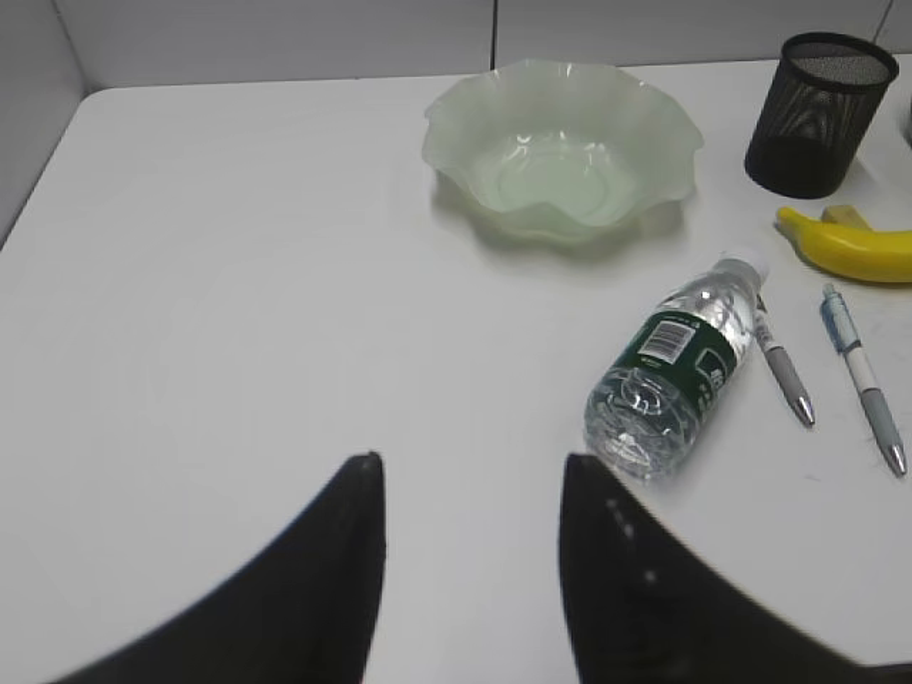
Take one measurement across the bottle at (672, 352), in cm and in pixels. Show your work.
Real size ≈ 5.3 cm
Edge pixels: (639, 333), (724, 382)
Size in the image = sqrt((724 - 639)^2 + (382 - 333)^2) = 98 px
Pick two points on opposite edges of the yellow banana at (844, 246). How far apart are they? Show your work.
Real size ≈ 3.6 cm
Edge pixels: (839, 274), (848, 225)
Size in the image = sqrt((848 - 839)^2 + (274 - 225)^2) = 50 px
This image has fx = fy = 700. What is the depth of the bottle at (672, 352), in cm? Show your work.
Depth = focal length * real size / size in the image = 700 * 5.3 / 98 = 37.9 cm
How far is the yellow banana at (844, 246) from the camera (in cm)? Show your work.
Depth = focal length * real size / size in the image = 700 * 3.6 / 50 = 50.4 cm
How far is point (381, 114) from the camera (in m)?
0.65
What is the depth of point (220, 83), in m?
0.69
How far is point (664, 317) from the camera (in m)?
0.41
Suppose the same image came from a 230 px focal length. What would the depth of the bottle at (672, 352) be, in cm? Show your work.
Depth = focal length * real size / size in the image = 230 * 5.3 / 98 = 12.4 cm
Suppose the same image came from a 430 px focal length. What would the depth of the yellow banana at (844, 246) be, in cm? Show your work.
Depth = focal length * real size / size in the image = 430 * 3.6 / 50 = 31.0 cm
